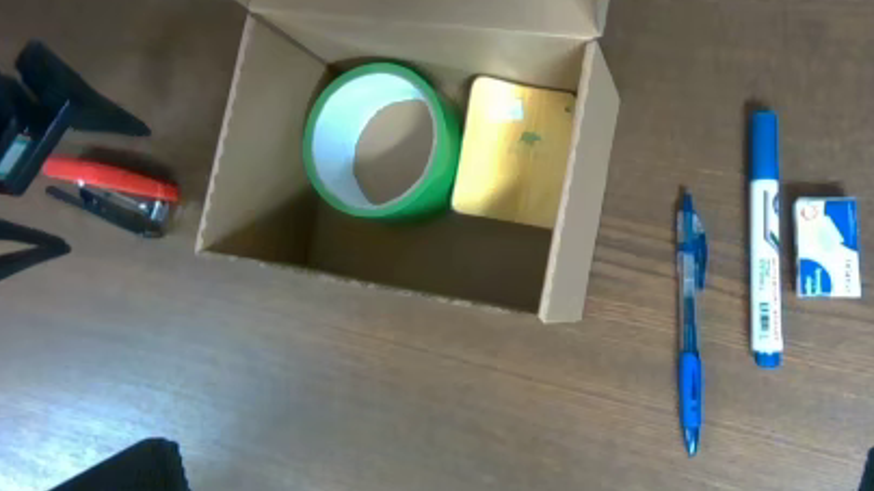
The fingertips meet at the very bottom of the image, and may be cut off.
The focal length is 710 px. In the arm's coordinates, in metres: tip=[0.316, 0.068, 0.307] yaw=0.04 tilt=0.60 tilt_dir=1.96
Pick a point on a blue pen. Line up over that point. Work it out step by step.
Blue pen: at (693, 251)
Going straight down, the gripper lands at: (655, 348)
Offset right in the picture ≈ 0.023 m
Offset up in the picture ≈ 0.054 m
Picture right, in the arm's axes = (cos(yaw), sin(yaw)) = (cos(0.04), sin(0.04)) = (0.999, 0.040)
Picture up, in the arm's axes = (-sin(yaw), cos(yaw)) = (-0.040, 0.999)
Move = offset right × picture right + offset up × picture up = 0.023 × (0.999, 0.040) + 0.054 × (-0.040, 0.999) = (0.021, 0.055) m
Goal = tip + move = (0.316, 0.068) + (0.021, 0.055) = (0.337, 0.123) m
Distance to move = √(0.021² + 0.055²) = 0.059 m
Lined up to begin with (within 0.02 m)? 0.059 ≥ 0.02, so no
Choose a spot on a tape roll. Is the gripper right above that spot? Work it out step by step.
Tape roll: at (381, 85)
Going straight down, the gripper lands at: (655, 348)
Offset right in the picture ≈ -0.158 m
Offset up in the picture ≈ 0.154 m
Picture right, in the arm's axes = (cos(yaw), sin(yaw)) = (cos(0.04), sin(0.04)) = (0.999, 0.040)
Picture up, in the arm's axes = (-sin(yaw), cos(yaw)) = (-0.040, 0.999)
Move = offset right × picture right + offset up × picture up = -0.158 × (0.999, 0.040) + 0.154 × (-0.040, 0.999) = (-0.164, 0.148) m
Goal = tip + move = (0.316, 0.068) + (-0.164, 0.148) = (0.152, 0.216) m
Distance to move = √((-0.164)² + 0.148²) = 0.221 m
Lined up (within 0.02 m)? 0.221 ≥ 0.02, so no
